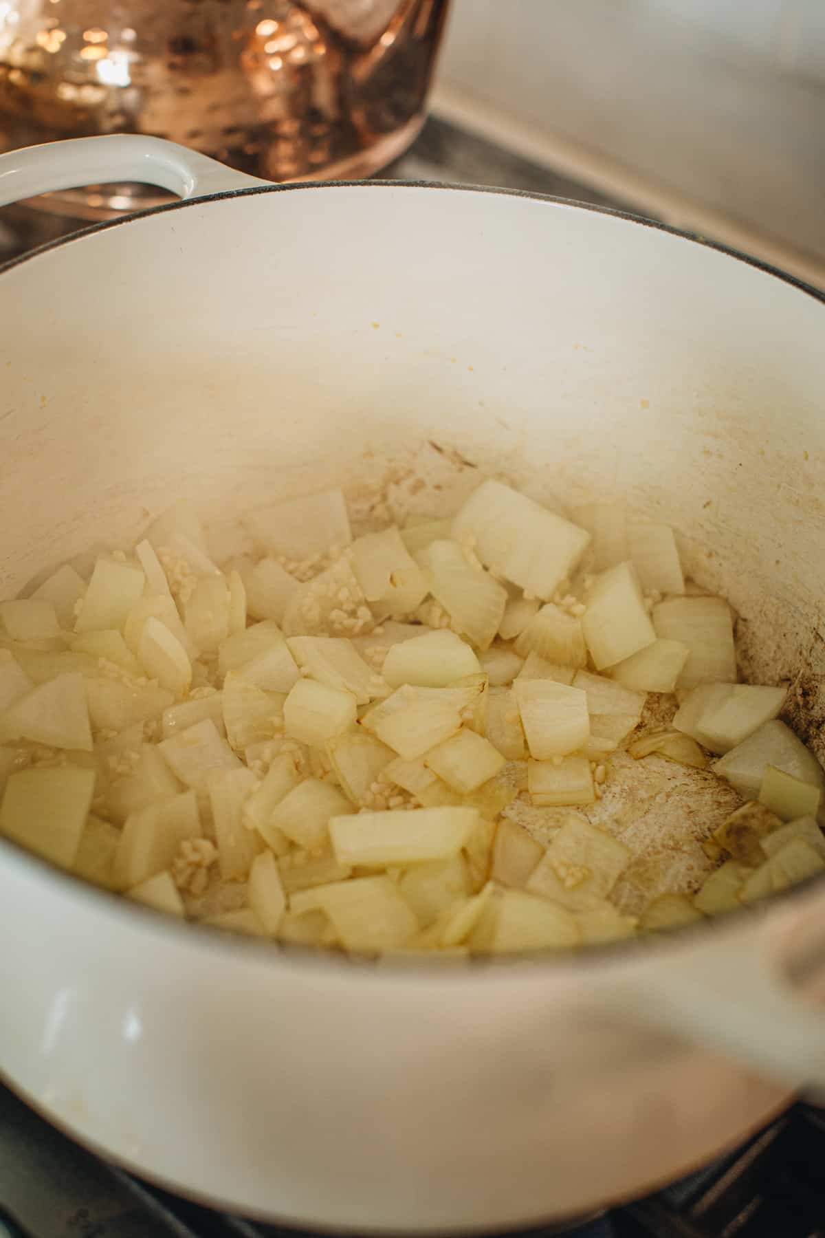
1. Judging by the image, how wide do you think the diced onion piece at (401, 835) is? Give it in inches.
About 0.4 inches.
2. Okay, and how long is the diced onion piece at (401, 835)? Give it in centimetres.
I make the diced onion piece at (401, 835) about 3.1 centimetres.
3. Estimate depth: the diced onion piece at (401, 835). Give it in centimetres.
Roughly 34.0 centimetres.
